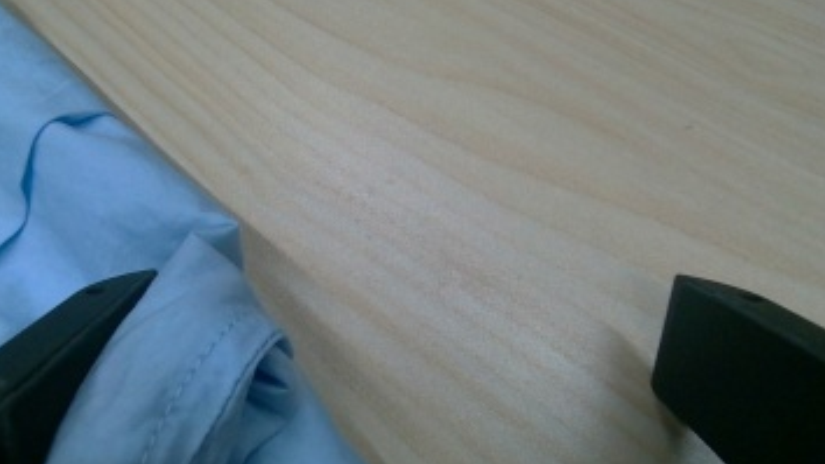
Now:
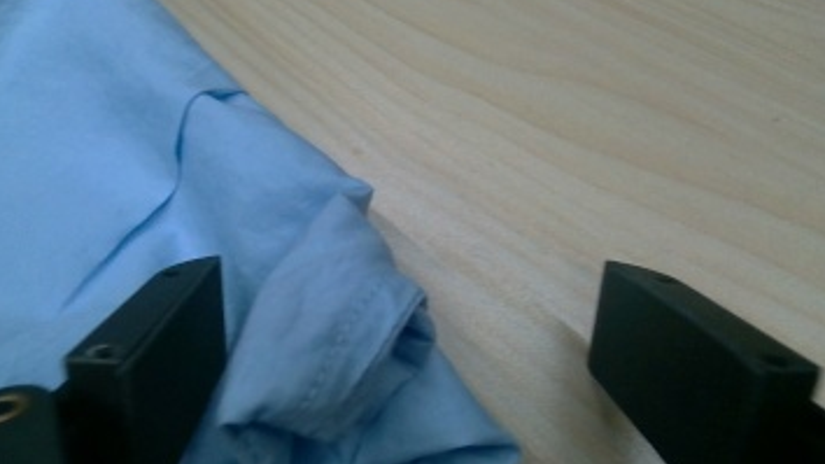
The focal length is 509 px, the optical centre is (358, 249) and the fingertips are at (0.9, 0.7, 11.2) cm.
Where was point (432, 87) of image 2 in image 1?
[330, 94]
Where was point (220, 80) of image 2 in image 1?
[80, 101]
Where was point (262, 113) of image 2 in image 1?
[124, 138]
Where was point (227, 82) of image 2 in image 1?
[89, 102]
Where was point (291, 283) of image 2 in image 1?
[126, 345]
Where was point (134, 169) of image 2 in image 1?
out of view
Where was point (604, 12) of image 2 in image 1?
[518, 9]
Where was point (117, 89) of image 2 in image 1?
out of view
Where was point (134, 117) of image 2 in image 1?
out of view
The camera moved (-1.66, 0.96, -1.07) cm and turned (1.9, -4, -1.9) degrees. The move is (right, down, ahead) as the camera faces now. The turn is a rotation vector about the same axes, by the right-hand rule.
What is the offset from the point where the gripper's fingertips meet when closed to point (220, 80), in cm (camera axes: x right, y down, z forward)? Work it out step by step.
Same point in image 1: (80, 101)
Lens distortion: small
Corrected for the turn = (80, 101) rotated by (-1.9, 4, 1.9) degrees = (131, 116)
Disparity in x = 131 - 220 = -89 px
Pixels from centre = 131 - 358 = -227 px
Depth = (focal length · move right - pixels from centre · move ahead) / disparity = (509 · (-1.66) - (-227) · (-1.07)) / (-89) = (-844.94 - 242.89) / (-89) = -1087.83 / (-89) = 12.2 cm
Right of the camera = (x - centre x) · depth / focal length = (220 - 358) · 12.2 / 509 = -3.3 cm
Down from the camera = (y - centre y) · depth / focal length = (80 - 249) · 12.2 / 509 = -4.1 cm
From the fingertips = (right, down, depth) - fingertips = (-3.3, -4.1, 12.2) - (0.9, 0.7, 11.2) = (-4.2, -4.8, 1.0) cm
Between the fingers? no
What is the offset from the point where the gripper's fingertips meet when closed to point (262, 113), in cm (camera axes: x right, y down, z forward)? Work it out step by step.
Same point in image 1: (124, 138)
Lens distortion: small
Corrected for the turn = (124, 138) rotated by (-1.9, 4, 1.9) degrees = (171, 152)
Disparity in x = 171 - 262 = -91 px
Pixels from centre = 171 - 358 = -187 px
Depth = (focal length · move right - pixels from centre · move ahead) / disparity = (509 · (-1.66) - (-187) · (-1.07)) / (-91) = (-844.94 - 200.09) / (-91) = -1045.03 / (-91) = 11.5 cm
Right of the camera = (x - centre x) · depth / focal length = (262 - 358) · 11.5 / 509 = -2.2 cm
Down from the camera = (y - centre y) · depth / focal length = (113 - 249) · 11.5 / 509 = -3.1 cm
From the fingertips = (right, down, depth) - fingertips = (-2.2, -3.1, 11.5) - (0.9, 0.7, 11.2) = (-3.1, -3.8, 0.3) cm
Between the fingers? no
